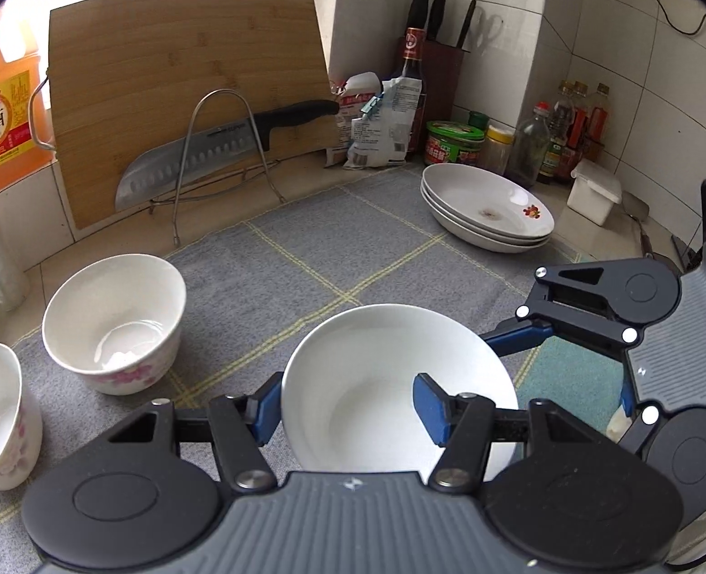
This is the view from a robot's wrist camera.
<question>Depth comparison between the surface at (335, 486) and the surface at (357, 155): which is farther?</question>
<answer>the surface at (357, 155)</answer>
<question>Which is farther out, the surface at (576, 269) or the surface at (276, 515)?</question>
<answer>the surface at (576, 269)</answer>
<question>What distance is the surface at (590, 156) from the camera at? Roughly is fine.</question>
<answer>approximately 26 in</answer>
<question>Range to the surface at (434, 290)? Roughly is fine.</question>
<answer>approximately 12 in</answer>
<question>I want to know how far the surface at (248, 104) is from the camera. Roughly is fine.</question>
<answer>approximately 12 in</answer>
